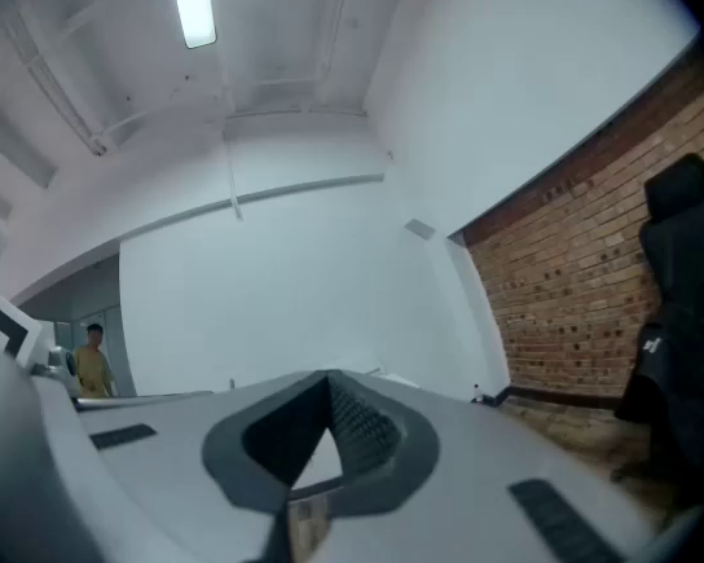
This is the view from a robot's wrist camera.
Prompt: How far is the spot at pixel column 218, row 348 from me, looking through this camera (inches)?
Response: 38.5 in

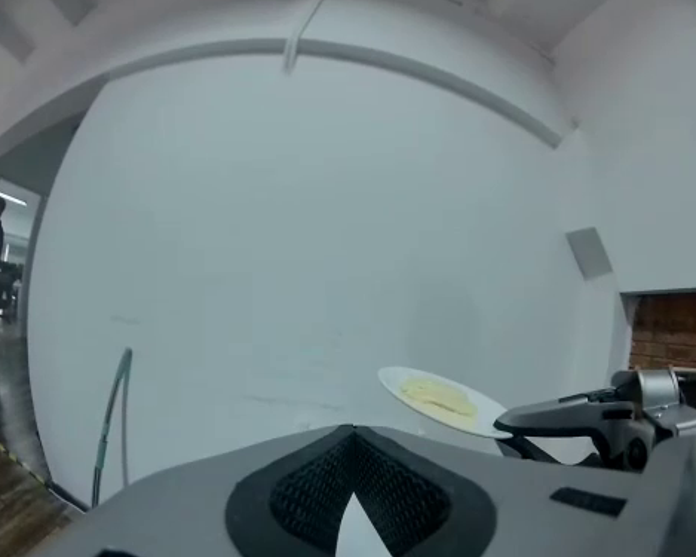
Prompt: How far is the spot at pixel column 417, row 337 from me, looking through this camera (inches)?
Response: 22.7 in

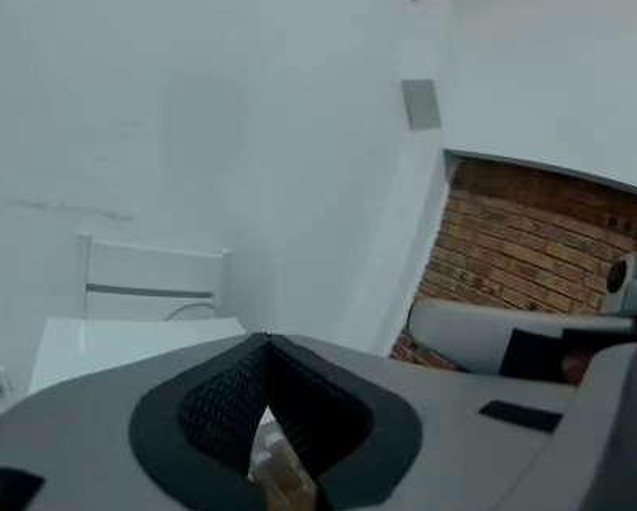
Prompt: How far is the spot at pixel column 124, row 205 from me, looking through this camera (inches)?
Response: 15.3 in

